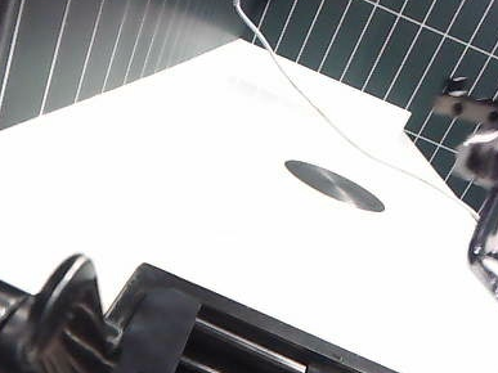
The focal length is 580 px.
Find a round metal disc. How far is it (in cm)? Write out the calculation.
Position in the image: (322, 180)
Edges: (287, 162), (383, 210)
Apparent size = sqrt((383 - 287)^2 + (210 - 162)^2) = 107 px
Real size ≈ 16.3 cm
Distance = focal length * real size / apparent size = 580 * 16.3 / 107 = 88.4 cm
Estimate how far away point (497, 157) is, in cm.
19.0
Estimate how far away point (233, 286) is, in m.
0.469
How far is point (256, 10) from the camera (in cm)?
179.1
